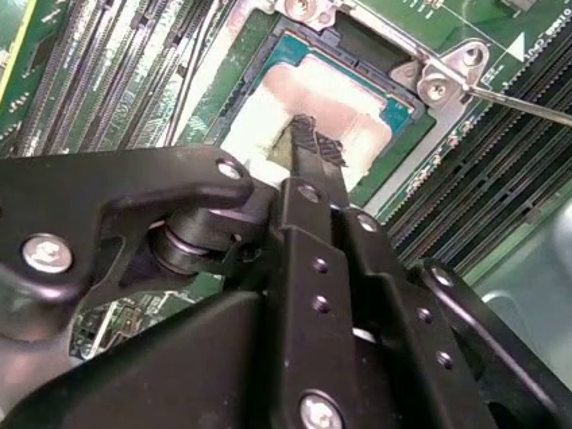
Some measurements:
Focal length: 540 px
sensor-to-point (532, 417) distance - 10 cm
sensor-to-point (8, 404) distance - 6 cm
sensor-to-point (532, 197) distance - 18 cm
sensor-to-point (544, 142) distance - 17 cm
sensor-to-point (273, 38) distance - 15 cm
sensor-to-point (189, 319) distance - 8 cm
viewer distance to point (216, 97) - 16 cm
distance between point (216, 97) and point (544, 142) - 10 cm
